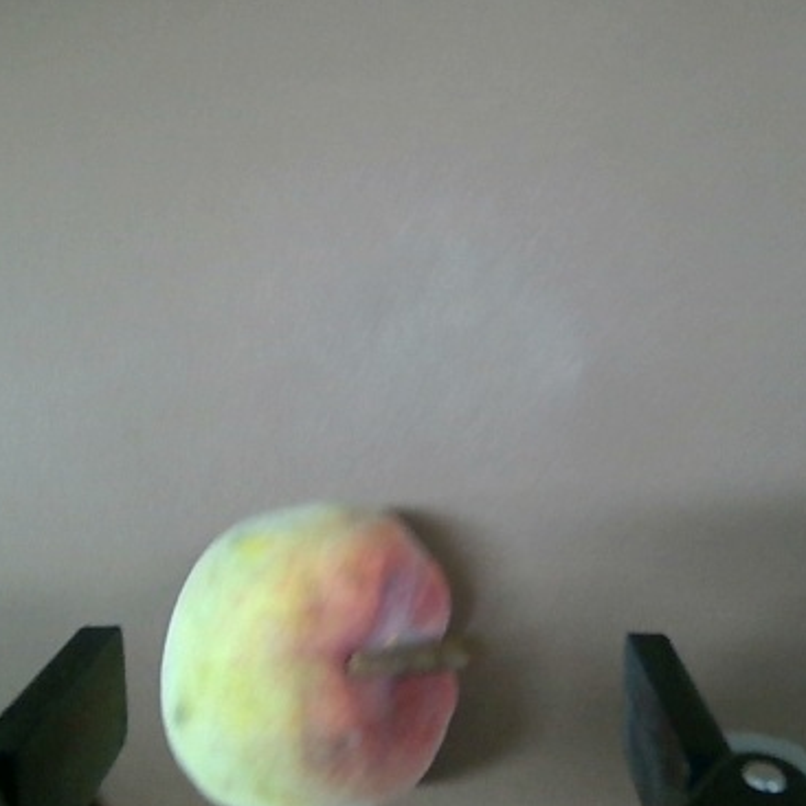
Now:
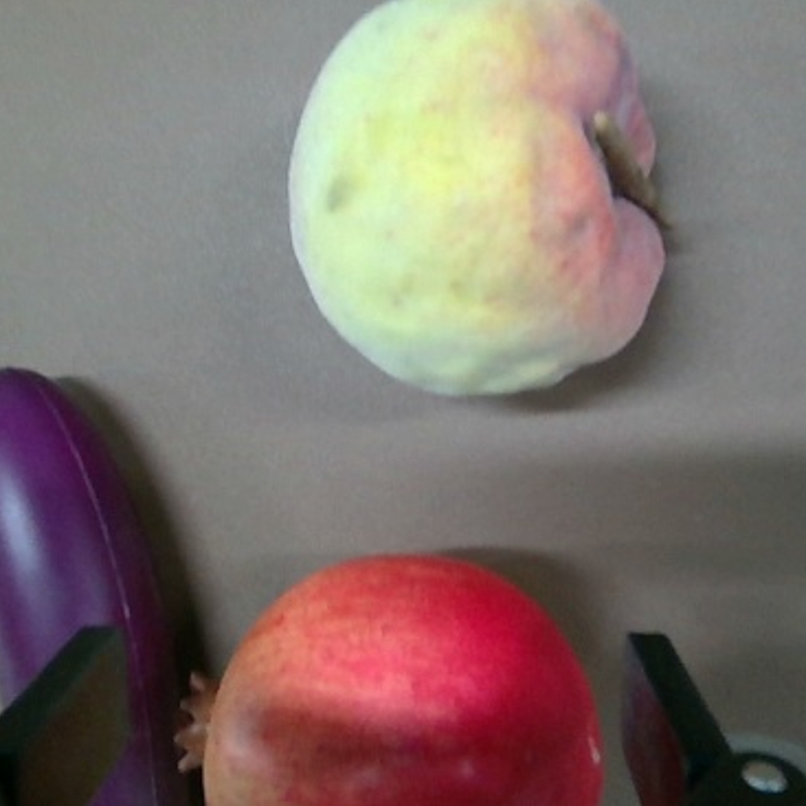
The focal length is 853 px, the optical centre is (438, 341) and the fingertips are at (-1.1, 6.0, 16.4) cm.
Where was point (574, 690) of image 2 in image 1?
out of view
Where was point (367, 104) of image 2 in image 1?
[196, 649]
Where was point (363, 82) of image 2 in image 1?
[195, 628]
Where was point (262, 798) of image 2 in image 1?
out of view
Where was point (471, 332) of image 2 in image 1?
out of view
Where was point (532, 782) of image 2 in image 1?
out of view
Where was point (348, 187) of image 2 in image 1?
[186, 710]
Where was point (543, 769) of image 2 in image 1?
out of view
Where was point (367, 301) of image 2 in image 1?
[210, 785]
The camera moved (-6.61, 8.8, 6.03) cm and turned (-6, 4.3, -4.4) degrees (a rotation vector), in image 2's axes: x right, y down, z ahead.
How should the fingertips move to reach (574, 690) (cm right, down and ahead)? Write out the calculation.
Same point in image 1: out of view, so can't triangulate
Estimated depth ≈ 16.4 cm
Right of the camera = (x - centre x) · depth / focal length = (574 - 438) · 16.4 / 853 = 2.6 cm
Down from the camera = (y - centre y) · depth / focal length = (690 - 341) · 16.4 / 853 = 6.7 cm
Offset = (right, down, depth) - fingertips = (2.6, 6.7, 16.4) - (-1.1, 6.0, 16.4) = (3.7, 0.7, 0.0) cm
Would closing now pinch that exact spot? maybe
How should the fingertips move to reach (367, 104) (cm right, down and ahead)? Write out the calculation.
Same point in image 1: (196, 649)
Lens distortion: small
With the camera's turn undone = (196, 649) rotated by (6, -4.3, 4.4) degrees = (114, 536)
Disparity in y = 536 - 104 = 432 px
Pixels from centre = 536 - 341 = 195 px
Depth = (focal length · move down - pixels from centre · move ahead) / disparity = (853 · 8.8 - 195 · 6.03) / 432 = (7506.4 - 1175.85) / 432 = 6330.55 / 432 = 14.7 cm
Right of the camera = (x - centre x) · depth / focal length = (367 - 438) · 14.7 / 853 = -1.2 cm
Down from the camera = (y - centre y) · depth / focal length = (104 - 341) · 14.7 / 853 = -4.1 cm
Offset = (right, down, depth) - fingertips = (-1.2, -4.1, 14.7) - (-1.1, 6.0, 16.4) = (-0.1, -10.1, -1.7) cm
Would closing now pinch that exact spot? no
